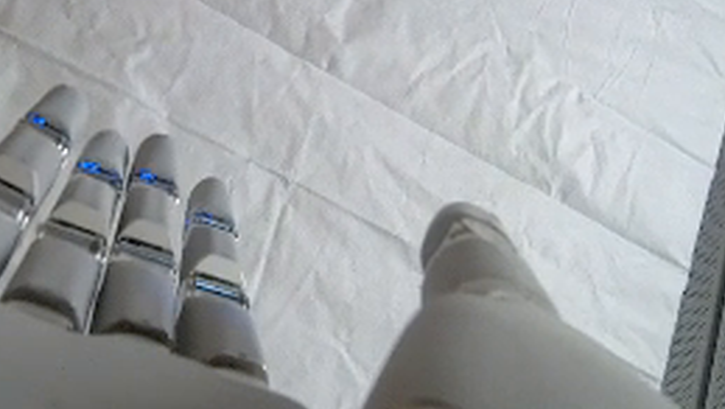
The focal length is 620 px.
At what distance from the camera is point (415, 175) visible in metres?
0.648

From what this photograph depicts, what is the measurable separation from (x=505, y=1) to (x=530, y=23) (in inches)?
1.50

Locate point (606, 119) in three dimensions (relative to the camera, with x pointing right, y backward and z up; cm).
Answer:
(26.4, -77.7, 9.1)

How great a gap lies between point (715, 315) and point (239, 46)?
1.393 m

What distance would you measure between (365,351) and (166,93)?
11.25 inches

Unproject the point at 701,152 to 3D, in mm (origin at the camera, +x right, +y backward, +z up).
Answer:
(388, -842, 59)

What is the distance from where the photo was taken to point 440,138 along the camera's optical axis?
0.670 m

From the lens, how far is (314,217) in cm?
58.4

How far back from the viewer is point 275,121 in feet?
1.891

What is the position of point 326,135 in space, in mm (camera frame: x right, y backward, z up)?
(-40, -601, 61)

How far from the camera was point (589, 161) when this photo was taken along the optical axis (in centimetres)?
75.9

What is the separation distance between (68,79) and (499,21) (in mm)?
464

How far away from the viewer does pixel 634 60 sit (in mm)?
807

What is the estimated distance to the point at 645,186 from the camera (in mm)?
795

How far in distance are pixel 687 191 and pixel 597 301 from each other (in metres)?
0.185

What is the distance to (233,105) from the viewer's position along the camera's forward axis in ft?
1.828

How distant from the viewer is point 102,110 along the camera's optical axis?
19.42 inches
